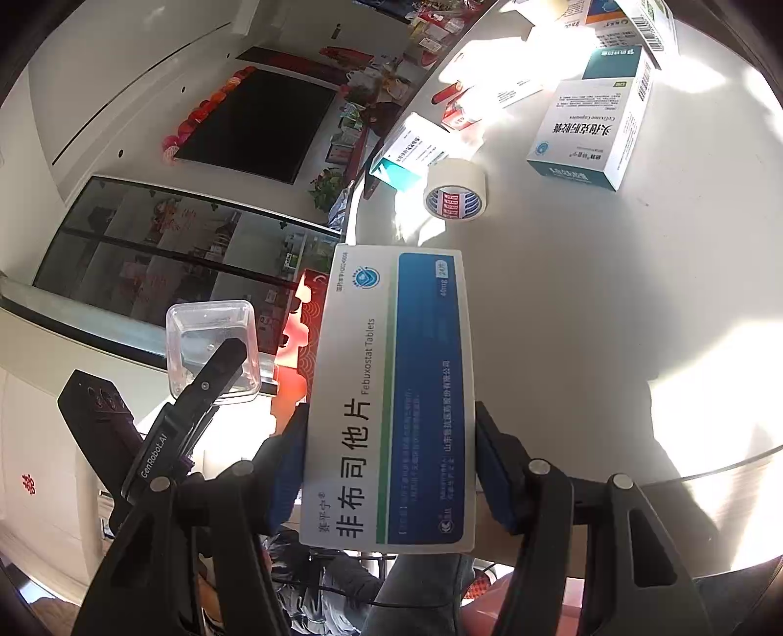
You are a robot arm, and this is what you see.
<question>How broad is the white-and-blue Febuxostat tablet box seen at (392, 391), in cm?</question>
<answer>I'd say 6.2 centimetres.</answer>
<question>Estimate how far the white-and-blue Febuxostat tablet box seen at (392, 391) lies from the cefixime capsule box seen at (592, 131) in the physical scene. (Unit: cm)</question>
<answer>roughly 18.2 centimetres</answer>
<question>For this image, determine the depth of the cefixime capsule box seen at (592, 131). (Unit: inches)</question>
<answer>4.6 inches from the camera.</answer>
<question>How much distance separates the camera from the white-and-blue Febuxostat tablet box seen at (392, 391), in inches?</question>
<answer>Roughly 4.3 inches from the viewpoint.</answer>
